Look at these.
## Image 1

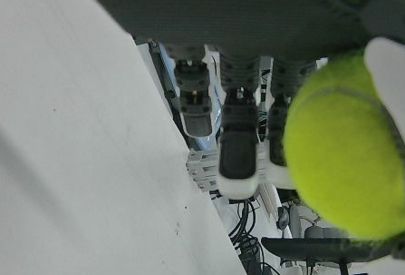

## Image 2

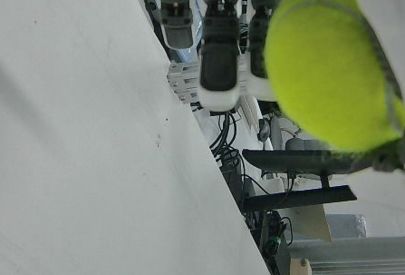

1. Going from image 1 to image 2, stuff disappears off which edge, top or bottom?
top
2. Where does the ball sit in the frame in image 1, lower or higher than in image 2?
lower
